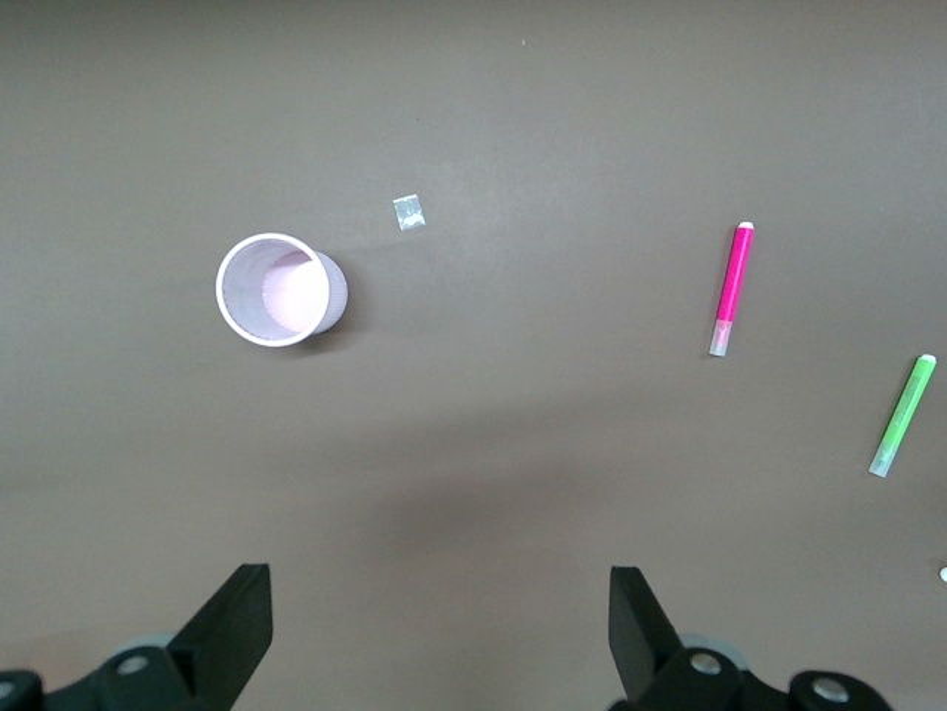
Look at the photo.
Would shifting the gripper to the left, as the camera sees it, shrink its sideways misalignment with the small scrap near (x=410, y=215)? Yes
If this photo were mirrored horizontally, on which side of the small scrap near (x=410, y=215) would the gripper appear, left or right? Left
